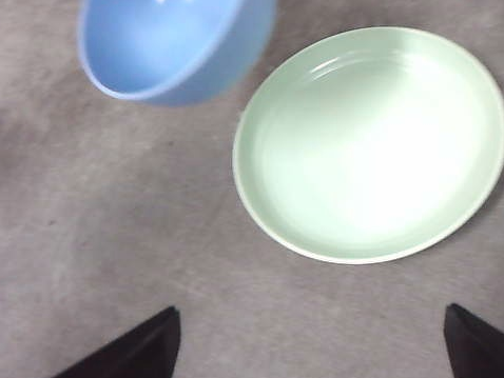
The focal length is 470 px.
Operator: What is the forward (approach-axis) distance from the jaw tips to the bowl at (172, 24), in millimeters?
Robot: Approximately 256 mm.
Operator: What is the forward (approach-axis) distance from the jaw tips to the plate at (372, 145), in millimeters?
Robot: Approximately 255 mm.
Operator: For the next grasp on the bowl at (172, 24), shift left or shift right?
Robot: Left, no doubt.
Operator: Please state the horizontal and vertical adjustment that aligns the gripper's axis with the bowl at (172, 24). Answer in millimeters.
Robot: It's 99 mm to the left and 70 mm up.
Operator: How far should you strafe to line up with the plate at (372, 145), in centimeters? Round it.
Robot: It comes to 5 cm to the right.
